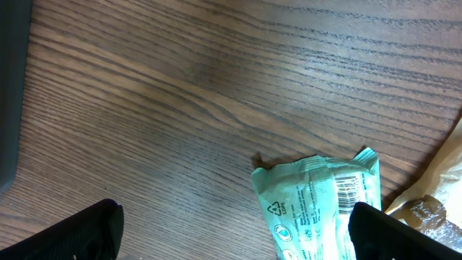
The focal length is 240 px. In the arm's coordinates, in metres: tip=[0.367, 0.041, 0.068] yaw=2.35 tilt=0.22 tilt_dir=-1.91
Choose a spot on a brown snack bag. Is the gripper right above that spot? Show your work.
Brown snack bag: at (426, 208)
Going straight down, the gripper lands at: (240, 151)
Gap right in the picture ≈ 0.116 m
Gap up in the picture ≈ -0.025 m
Picture right, in the arm's axes = (cos(yaw), sin(yaw)) = (cos(2.35), sin(2.35)) = (-0.703, 0.711)
Picture up, in the arm's axes = (-sin(yaw), cos(yaw)) = (-0.711, -0.703)
Move = gap right · picture right + gap up · picture up = 0.116 · (-0.703, 0.711) + (-0.025) · (-0.711, -0.703) = (-0.064, 0.100) m
Goal = tip + move = (0.367, 0.041) + (-0.064, 0.100) = (0.303, 0.141) m
Distance to move = √((-0.064)² + 0.100²) = 0.119 m
Lined up (within 0.02 m)? 0.119 ≥ 0.02, so no
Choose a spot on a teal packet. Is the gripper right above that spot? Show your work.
Teal packet: at (310, 190)
Going straight down, the gripper lands at: (240, 151)
Gap right in the picture ≈ 0.045 m
Gap up in the picture ≈ -0.016 m
Picture right, in the arm's axes = (cos(yaw), sin(yaw)) = (cos(2.35), sin(2.35)) = (-0.703, 0.711)
Picture up, in the arm's axes = (-sin(yaw), cos(yaw)) = (-0.711, -0.703)
Move = gap right · picture right + gap up · picture up = 0.045 · (-0.703, 0.711) + (-0.016) · (-0.711, -0.703) = (-0.020, 0.043) m
Goal = tip + move = (0.367, 0.041) + (-0.020, 0.043) = (0.347, 0.084) m
Distance to move = √((-0.020)² + 0.043²) = 0.047 m
Lined up (within 0.02 m)? 0.047 ≥ 0.02, so no
